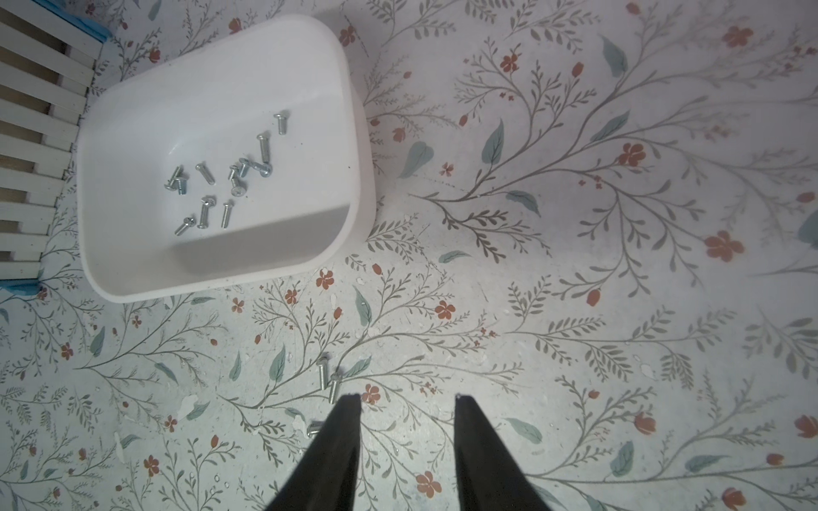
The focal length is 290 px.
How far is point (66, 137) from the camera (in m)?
0.331
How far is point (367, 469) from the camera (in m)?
0.230
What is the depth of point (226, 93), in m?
0.245
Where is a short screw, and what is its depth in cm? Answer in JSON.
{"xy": [262, 137], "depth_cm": 26.2}
